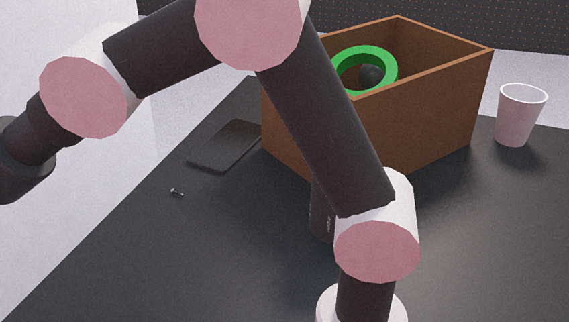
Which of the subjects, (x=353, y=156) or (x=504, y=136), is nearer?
(x=353, y=156)

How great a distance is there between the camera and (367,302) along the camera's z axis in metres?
0.487

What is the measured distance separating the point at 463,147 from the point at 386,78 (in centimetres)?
22.0

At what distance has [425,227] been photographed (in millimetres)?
701

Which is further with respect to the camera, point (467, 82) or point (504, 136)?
point (504, 136)

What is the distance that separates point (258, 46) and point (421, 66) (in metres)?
0.623

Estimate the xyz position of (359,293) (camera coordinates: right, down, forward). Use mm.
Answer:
(70, 125, 483)

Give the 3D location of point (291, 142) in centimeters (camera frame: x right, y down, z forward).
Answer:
(1.1, -2.8, 78.4)

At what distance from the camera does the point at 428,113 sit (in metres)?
0.758

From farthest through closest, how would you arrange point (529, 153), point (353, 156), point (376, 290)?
point (529, 153)
point (376, 290)
point (353, 156)

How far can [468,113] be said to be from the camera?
0.832 meters

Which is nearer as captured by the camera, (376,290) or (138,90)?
(138,90)

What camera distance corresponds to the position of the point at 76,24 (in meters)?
0.950

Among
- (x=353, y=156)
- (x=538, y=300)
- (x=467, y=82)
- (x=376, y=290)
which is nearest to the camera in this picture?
(x=353, y=156)

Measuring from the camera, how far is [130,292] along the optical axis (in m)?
0.595

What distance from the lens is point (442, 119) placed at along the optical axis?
0.791 m

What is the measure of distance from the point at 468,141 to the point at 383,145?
0.772ft

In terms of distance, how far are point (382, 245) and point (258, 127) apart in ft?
1.651

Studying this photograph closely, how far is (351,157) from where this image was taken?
0.405m

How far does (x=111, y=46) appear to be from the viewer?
397mm

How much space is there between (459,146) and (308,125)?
556 millimetres

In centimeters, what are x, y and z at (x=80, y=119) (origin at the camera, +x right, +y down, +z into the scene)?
(-16.5, -3.4, 41.5)

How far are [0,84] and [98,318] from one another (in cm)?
46.1
